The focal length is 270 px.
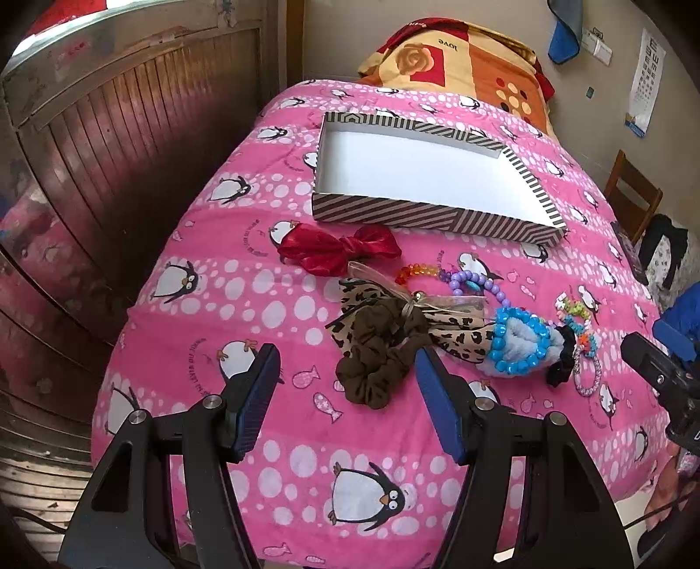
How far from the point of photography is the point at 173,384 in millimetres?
167

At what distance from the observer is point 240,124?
0.544m

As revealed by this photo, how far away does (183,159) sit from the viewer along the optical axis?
0.384 m

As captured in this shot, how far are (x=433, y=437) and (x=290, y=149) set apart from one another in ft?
1.228

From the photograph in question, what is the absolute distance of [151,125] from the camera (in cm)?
26.8

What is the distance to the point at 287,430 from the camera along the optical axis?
0.539 feet

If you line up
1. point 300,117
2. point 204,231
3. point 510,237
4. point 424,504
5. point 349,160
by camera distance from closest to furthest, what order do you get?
point 424,504 → point 204,231 → point 510,237 → point 349,160 → point 300,117

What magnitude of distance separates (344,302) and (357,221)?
0.319 feet

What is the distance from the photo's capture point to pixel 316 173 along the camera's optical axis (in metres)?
0.260

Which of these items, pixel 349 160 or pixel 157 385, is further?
pixel 349 160

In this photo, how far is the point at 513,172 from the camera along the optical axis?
1.216 feet

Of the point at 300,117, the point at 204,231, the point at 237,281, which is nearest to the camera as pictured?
the point at 237,281

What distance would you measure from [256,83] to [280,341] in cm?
69.4

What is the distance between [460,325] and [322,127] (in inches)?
12.02

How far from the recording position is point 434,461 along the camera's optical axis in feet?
0.516

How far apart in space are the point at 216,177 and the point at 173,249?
0.119m

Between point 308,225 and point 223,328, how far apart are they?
0.124 meters

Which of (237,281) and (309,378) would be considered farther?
(237,281)

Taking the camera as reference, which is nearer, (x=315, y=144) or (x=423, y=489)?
(x=423, y=489)

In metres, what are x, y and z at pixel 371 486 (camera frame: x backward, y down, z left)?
(-0.146, 0.135, -0.017)

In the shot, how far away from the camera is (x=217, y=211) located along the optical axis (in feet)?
0.883

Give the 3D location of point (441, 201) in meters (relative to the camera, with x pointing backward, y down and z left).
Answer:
(-0.309, -0.106, -0.118)

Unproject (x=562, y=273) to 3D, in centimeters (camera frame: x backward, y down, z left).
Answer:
(-27.2, -1.8, -28.6)
